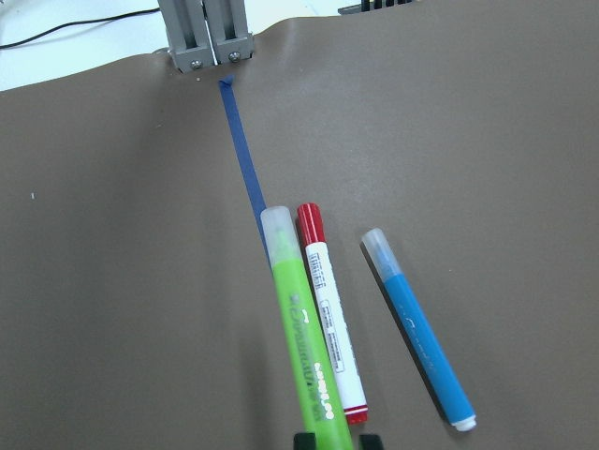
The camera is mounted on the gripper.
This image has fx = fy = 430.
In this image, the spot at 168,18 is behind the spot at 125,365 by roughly 4 cm.
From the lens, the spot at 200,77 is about 37 cm away.
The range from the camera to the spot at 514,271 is 30 cm.
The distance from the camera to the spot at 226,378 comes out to 27 cm.
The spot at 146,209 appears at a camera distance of 32 cm.
